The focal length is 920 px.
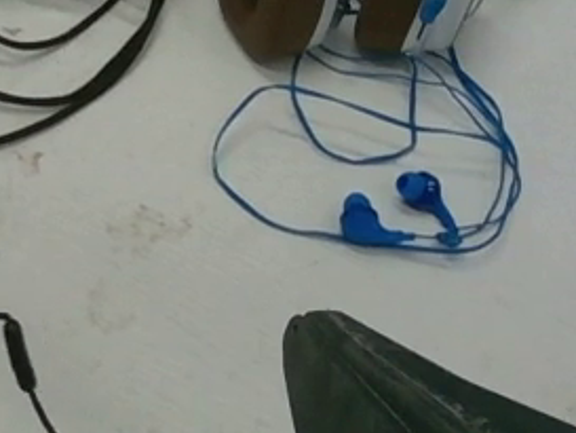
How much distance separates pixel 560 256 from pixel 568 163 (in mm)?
56

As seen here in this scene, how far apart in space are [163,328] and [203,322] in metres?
0.017

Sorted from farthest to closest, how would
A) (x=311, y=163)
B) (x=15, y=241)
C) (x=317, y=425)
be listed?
(x=311, y=163) → (x=15, y=241) → (x=317, y=425)

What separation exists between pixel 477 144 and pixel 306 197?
0.089 metres

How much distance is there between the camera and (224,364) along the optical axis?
0.372 metres

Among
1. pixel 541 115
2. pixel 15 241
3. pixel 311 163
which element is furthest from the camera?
pixel 541 115

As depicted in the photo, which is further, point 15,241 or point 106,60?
point 106,60

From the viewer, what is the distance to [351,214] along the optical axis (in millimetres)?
413

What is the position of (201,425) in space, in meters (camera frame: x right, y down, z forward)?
(-0.034, 0.080, 0.354)

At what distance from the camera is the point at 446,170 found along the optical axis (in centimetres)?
45.3

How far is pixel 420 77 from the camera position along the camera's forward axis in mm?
491

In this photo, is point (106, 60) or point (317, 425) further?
point (106, 60)

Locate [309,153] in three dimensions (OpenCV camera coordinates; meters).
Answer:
(0.007, -0.030, 0.449)

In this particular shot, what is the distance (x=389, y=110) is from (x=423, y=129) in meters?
0.019

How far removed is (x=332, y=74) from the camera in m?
0.484

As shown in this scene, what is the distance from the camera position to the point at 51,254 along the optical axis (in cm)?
39.3

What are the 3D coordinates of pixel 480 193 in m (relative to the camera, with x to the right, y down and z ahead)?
(0.082, -0.010, 0.446)

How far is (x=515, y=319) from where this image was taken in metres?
0.405

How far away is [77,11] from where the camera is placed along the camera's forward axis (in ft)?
1.619

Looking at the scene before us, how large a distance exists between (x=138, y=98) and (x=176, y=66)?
3.1cm

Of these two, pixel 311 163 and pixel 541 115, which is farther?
pixel 541 115

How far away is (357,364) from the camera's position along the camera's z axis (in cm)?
12.3

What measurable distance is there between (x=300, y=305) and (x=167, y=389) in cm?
6.9
